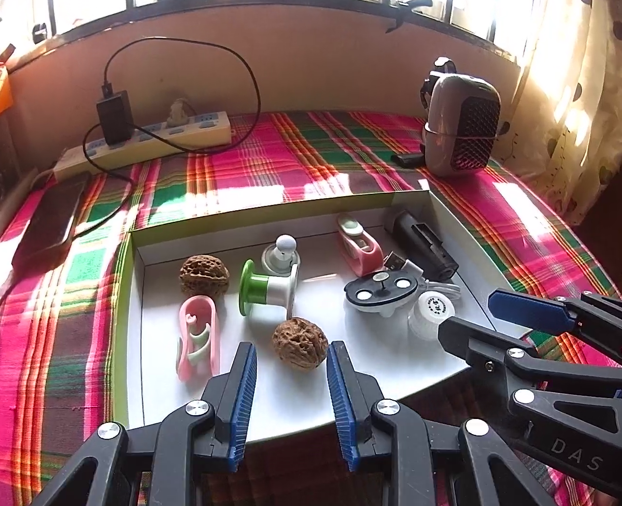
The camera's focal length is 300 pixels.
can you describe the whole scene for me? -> a shallow white box with a green edge sits on a bright plaid tablecloth, holding walnuts and an assortment of small plastic items. behind it are a power strip with a black charger plugged in, a dark phone and a grey device with a black grille. black gripper jaws with blue pads reach in from the bottom and the right, and sunlight comes in from the windows.
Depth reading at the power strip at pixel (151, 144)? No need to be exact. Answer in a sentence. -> The camera is 0.32 m from the power strip at pixel (151, 144).
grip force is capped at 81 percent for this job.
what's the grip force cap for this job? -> 81 percent
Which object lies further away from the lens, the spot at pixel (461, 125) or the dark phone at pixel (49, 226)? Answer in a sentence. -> The spot at pixel (461, 125) is more distant.
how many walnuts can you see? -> two walnuts
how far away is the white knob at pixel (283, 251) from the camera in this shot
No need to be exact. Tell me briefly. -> Close to 0.18 m.
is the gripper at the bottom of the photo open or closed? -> it's open
